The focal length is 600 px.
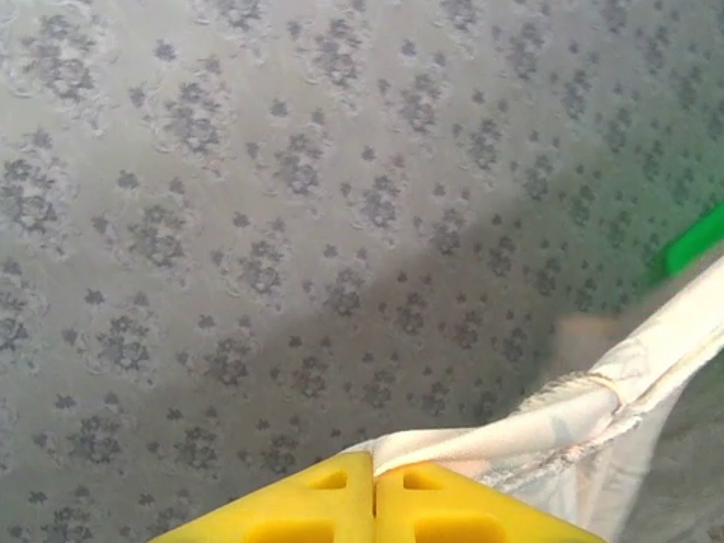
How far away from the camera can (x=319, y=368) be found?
0.549 meters

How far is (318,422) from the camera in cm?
57.7

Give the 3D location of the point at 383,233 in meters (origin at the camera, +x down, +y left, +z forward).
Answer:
(-0.033, -0.019, 0.521)

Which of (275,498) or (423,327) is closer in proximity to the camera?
(275,498)

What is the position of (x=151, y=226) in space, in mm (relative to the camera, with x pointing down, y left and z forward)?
(-32, 147, 414)

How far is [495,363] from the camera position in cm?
68.3

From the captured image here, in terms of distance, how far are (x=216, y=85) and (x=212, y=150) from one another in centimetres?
4.4

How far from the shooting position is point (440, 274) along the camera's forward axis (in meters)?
0.578

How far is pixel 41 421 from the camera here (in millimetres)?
433

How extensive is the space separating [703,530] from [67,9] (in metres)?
0.685

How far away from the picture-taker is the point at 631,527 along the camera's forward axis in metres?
0.594

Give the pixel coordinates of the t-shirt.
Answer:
[688, 332]

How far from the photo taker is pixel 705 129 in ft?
2.313

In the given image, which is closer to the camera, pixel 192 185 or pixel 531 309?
pixel 192 185

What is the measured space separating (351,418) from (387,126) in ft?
0.958

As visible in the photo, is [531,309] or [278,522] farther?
[531,309]

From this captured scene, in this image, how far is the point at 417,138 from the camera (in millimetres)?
499

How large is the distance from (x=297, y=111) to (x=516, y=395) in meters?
0.466
